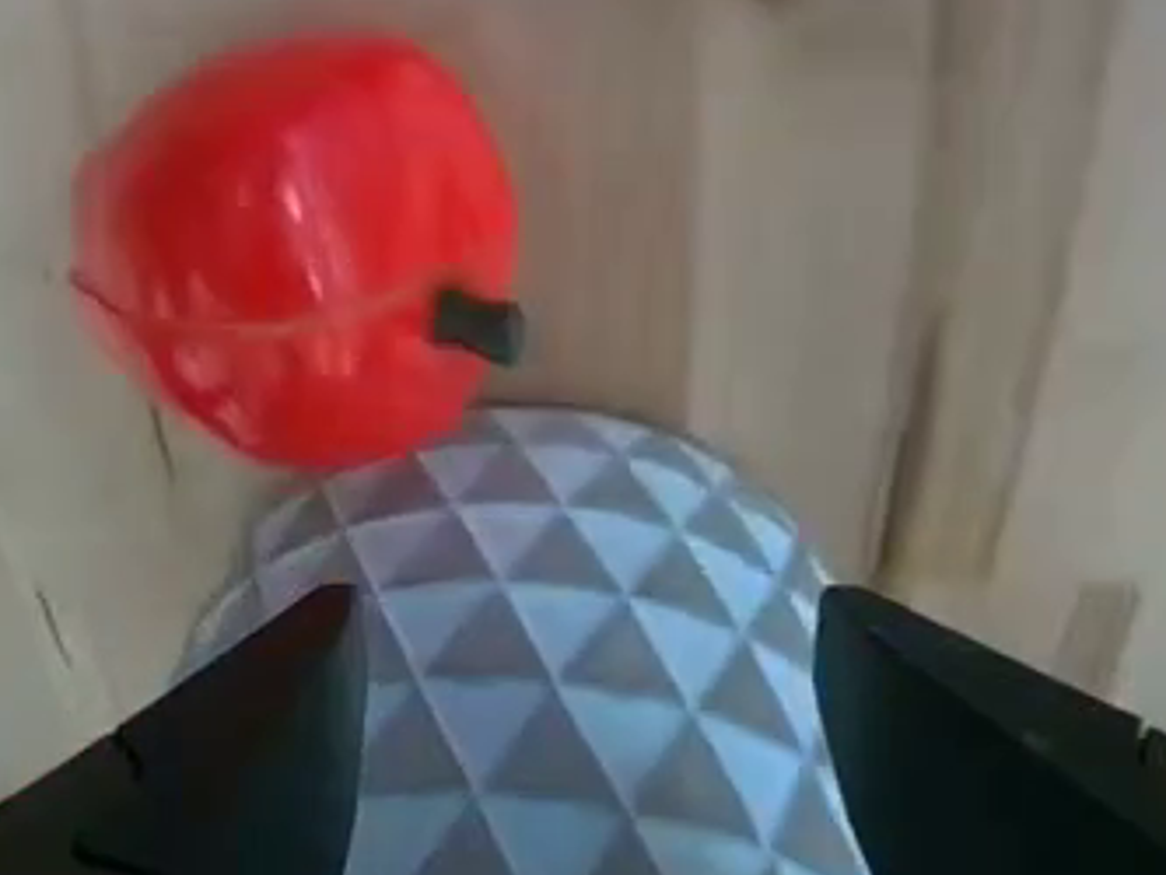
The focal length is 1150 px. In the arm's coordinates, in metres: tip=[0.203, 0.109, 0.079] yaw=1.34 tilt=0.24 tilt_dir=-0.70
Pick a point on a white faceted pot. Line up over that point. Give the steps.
White faceted pot: at (575, 743)
Spot straight below the gripper: (643, 258)
Offset right in the picture ≈ -0.004 m
Offset up in the picture ≈ -0.025 m
Picture right, in the arm's axes = (cos(yaw), sin(yaw)) = (cos(1.34), sin(1.34)) = (0.229, 0.973)
Picture up, in the arm's axes = (-sin(yaw), cos(yaw)) = (-0.973, 0.229)
Move = offset right * picture right + offset up * picture up = -0.004 * (0.229, 0.973) + (-0.025) * (-0.973, 0.229) = (0.023, -0.010) m
Target = tip + move = (0.203, 0.109) + (0.023, -0.010) = (0.226, 0.099) m
Distance to move = sqrt(0.023^2 + (-0.010)^2) = 0.025 m
Lined up already (within 0.02 m)? 0.025 >= 0.02, so no
